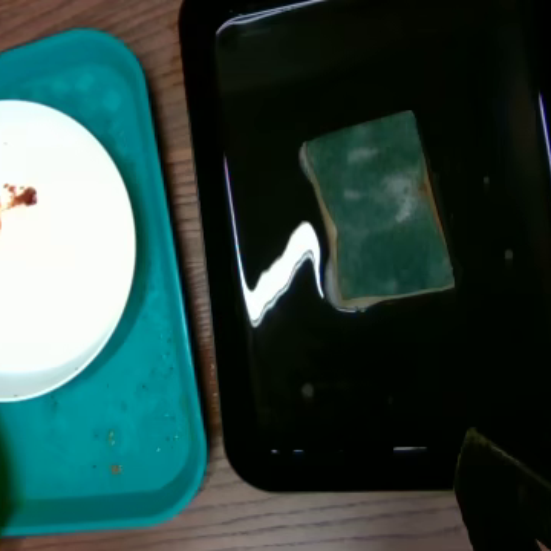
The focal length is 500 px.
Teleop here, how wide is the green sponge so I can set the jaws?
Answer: 2.2 in.
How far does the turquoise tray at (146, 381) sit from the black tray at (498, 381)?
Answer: 7.7 in.
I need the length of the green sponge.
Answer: 3.8 in.
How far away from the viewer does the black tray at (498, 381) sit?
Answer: 9.9 in.
